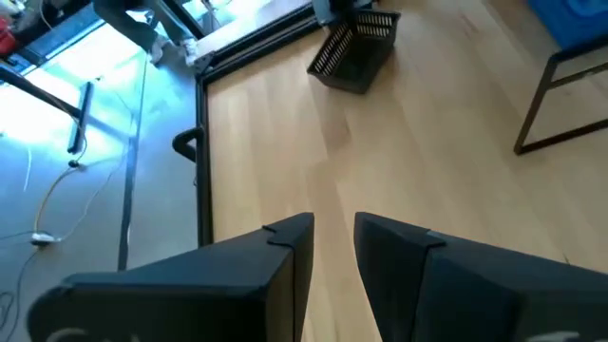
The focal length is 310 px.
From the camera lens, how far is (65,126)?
9.598 ft

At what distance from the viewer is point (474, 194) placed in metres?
0.422

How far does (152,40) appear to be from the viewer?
273.9 centimetres

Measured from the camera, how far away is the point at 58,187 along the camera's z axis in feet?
8.300

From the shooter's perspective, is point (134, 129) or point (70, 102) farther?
point (70, 102)

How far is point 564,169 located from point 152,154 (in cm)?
233.1

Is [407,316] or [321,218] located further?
[321,218]

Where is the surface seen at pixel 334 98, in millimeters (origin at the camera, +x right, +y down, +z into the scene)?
(55, -145, 597)

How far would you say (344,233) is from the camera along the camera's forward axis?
47.4 cm

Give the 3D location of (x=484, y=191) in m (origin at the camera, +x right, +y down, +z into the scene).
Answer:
(0.243, 0.025, 0.419)

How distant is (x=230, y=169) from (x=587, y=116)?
58.4 centimetres

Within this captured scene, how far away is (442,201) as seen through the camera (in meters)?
0.435

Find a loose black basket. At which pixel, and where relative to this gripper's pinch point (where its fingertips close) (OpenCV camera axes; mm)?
(354, 47), offset (88, -275, 517)

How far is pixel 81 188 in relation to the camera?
2381 millimetres

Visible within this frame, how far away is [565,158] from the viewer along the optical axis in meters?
0.396

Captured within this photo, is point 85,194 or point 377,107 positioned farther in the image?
point 85,194

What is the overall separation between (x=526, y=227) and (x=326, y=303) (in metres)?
0.282

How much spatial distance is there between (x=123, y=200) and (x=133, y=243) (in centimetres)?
37.7
